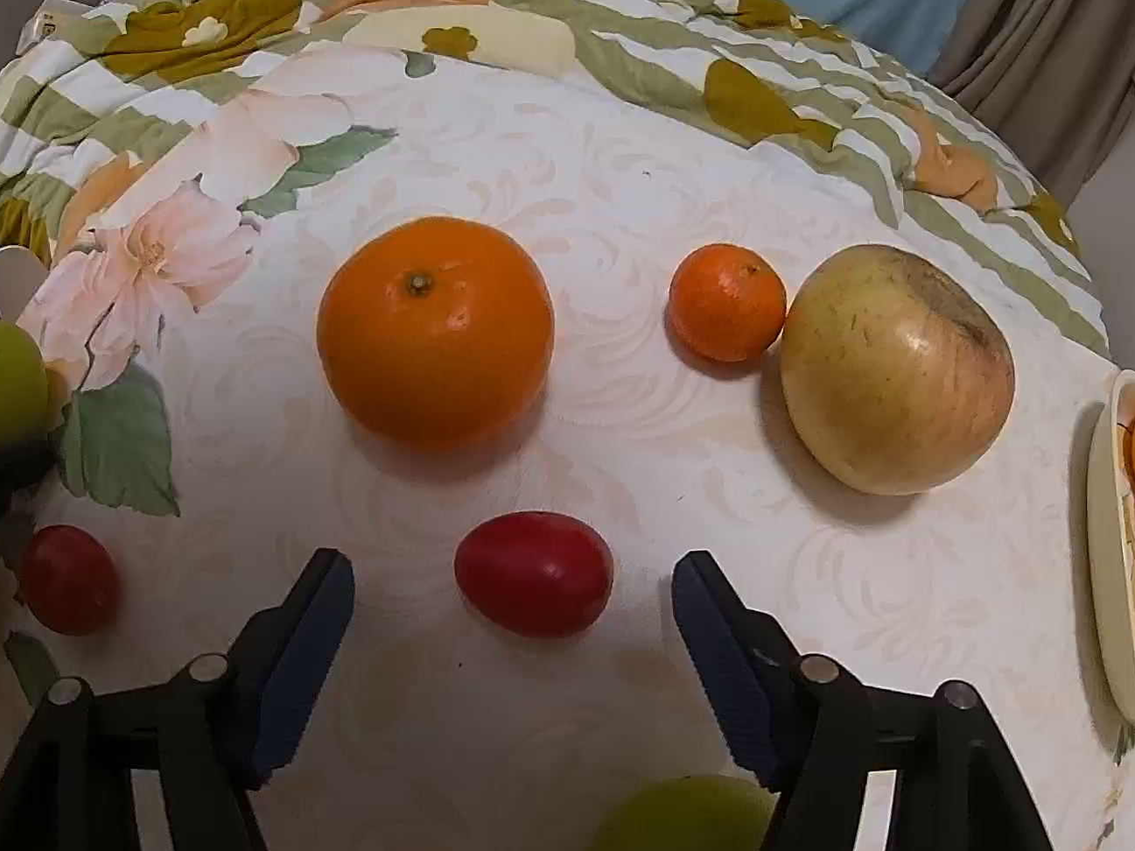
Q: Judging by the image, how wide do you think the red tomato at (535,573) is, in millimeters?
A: About 34 millimeters.
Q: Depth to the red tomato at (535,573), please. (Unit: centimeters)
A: About 10.7 centimeters.
